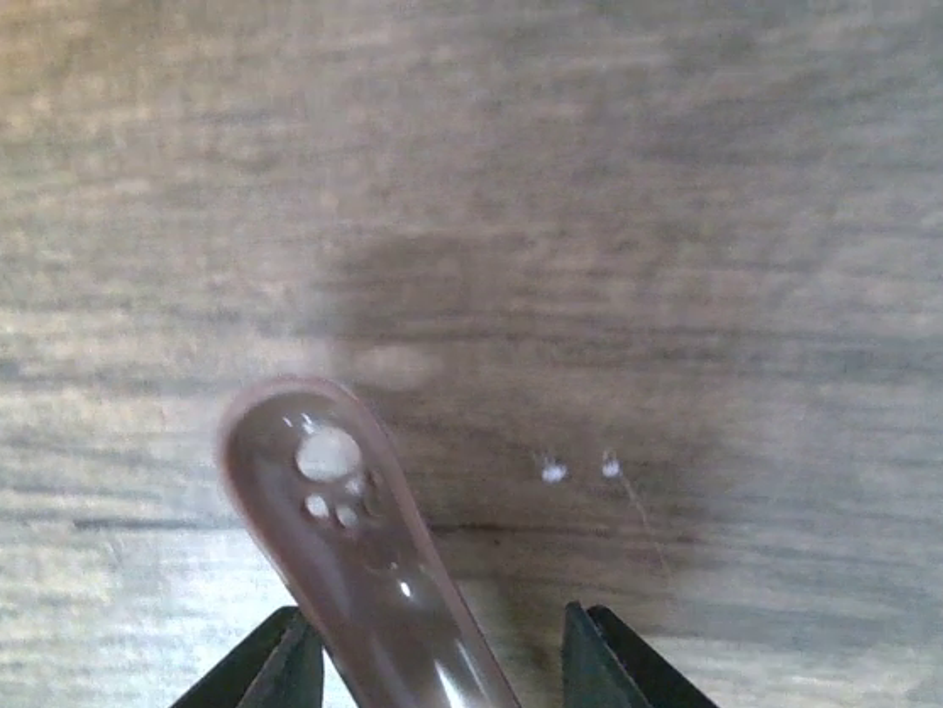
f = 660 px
the scoop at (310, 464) left-right relation to gripper: left
the scoop ahead of fingertips along the tool axis: 1.2 centimetres
